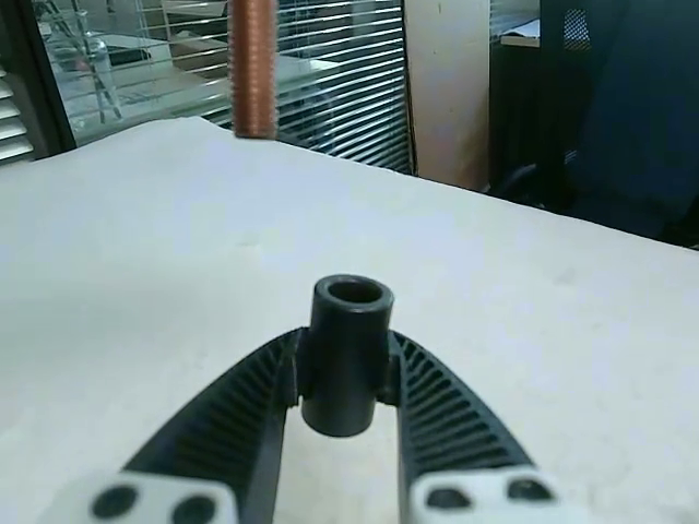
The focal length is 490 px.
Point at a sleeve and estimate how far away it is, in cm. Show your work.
Pixel: (347, 350)
Edge pixels: (332, 436), (353, 275)
Apparent span = √((353 - 332)² + (436 - 275)²) = 162 px
Actual span ≈ 4.3 cm
Distance from the camera = focal length · actual span / apparent span = 490 · 4.3 / 162 = 13.0 cm
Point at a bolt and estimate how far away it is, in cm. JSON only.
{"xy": [252, 66], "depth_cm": 8.9}
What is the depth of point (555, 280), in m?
0.366
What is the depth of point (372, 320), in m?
0.118
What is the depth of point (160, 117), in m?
0.795
